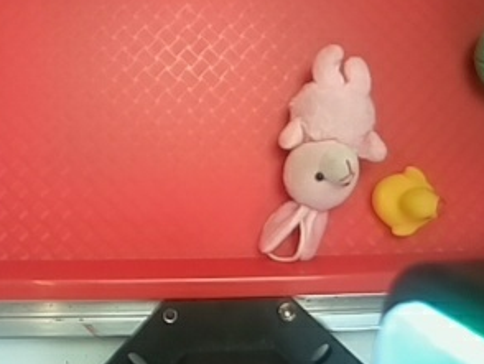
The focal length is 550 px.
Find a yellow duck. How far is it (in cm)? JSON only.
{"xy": [404, 196], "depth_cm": 29.4}
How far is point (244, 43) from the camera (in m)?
0.32
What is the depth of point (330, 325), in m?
0.30
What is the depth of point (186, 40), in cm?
31.4
